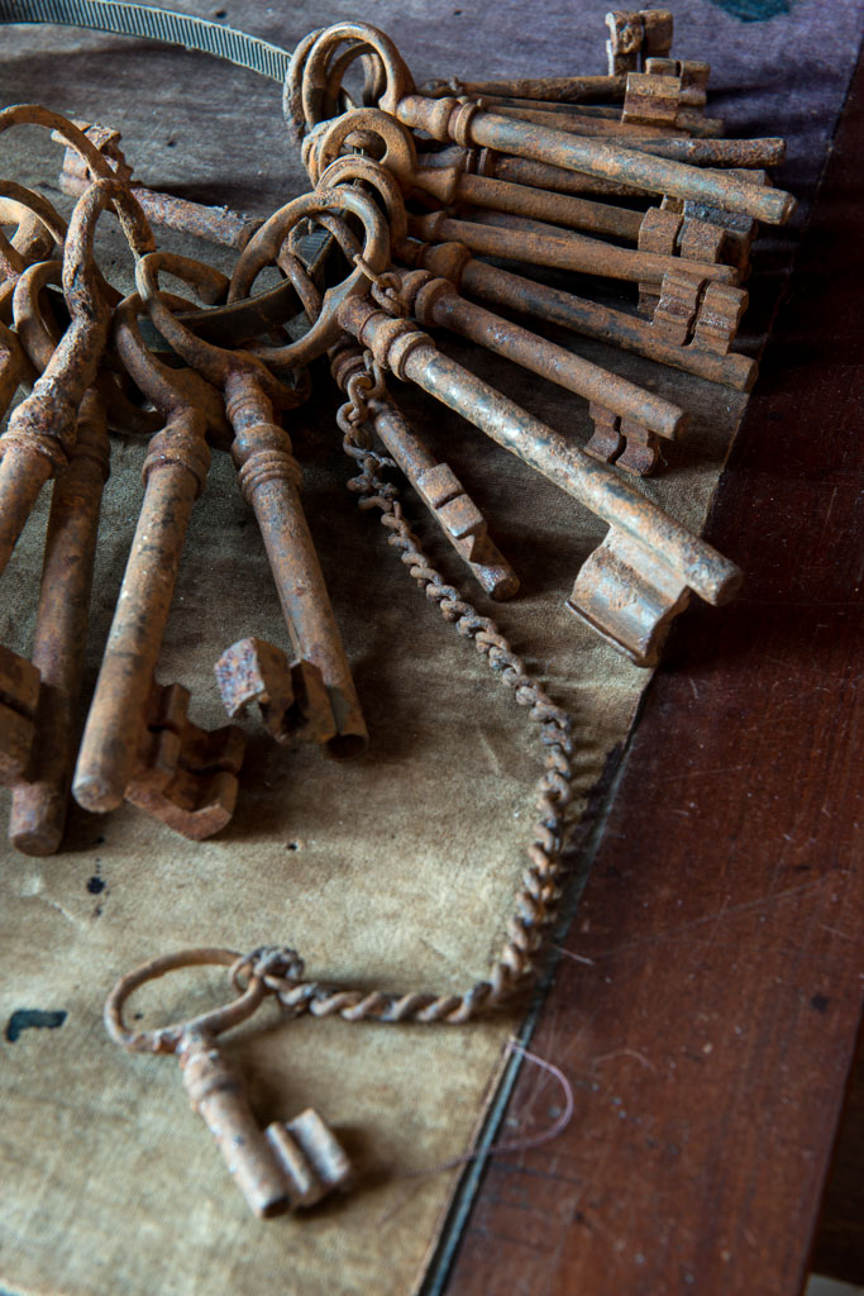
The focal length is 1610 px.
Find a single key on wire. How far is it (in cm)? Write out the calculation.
Pixel: (223, 1092)
Edges: (158, 958), (309, 1204)
Size in pixels = sqrt((309 - 158)^2 + (1204 - 958)^2) = 289 px
Actual size ≈ 4.6 cm
Distance = focal length * actual size / size in pixels = 1610 * 4.6 / 289 = 25.6 cm
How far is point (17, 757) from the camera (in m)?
0.286
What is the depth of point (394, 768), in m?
0.306
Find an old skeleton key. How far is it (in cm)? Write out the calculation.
Pixel: (281, 506)
Edges: (266, 227), (297, 733)
Size in pixels = sqrt((297 - 266)^2 + (733 - 227)^2) = 507 px
Actual size ≈ 10.0 cm
Distance = focal length * actual size / size in pixels = 1610 * 10.0 / 507 = 31.8 cm
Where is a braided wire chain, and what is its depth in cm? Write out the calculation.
Pixel: (509, 677)
Edges: (334, 217), (464, 1020)
Size in pixels = sqrt((464 - 334)^2 + (1020 - 217)^2) = 813 px
Actual size ≈ 14.8 cm
Distance = focal length * actual size / size in pixels = 1610 * 14.8 / 813 = 29.3 cm
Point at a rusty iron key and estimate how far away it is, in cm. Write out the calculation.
Pixel: (127, 689)
Edges: (139, 300), (158, 816)
Size in pixels = sqrt((158 - 139)^2 + (816 - 300)^2) = 516 px
Actual size ≈ 9.4 cm
Distance = focal length * actual size / size in pixels = 1610 * 9.4 / 516 = 29.3 cm
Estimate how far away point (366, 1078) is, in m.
0.269
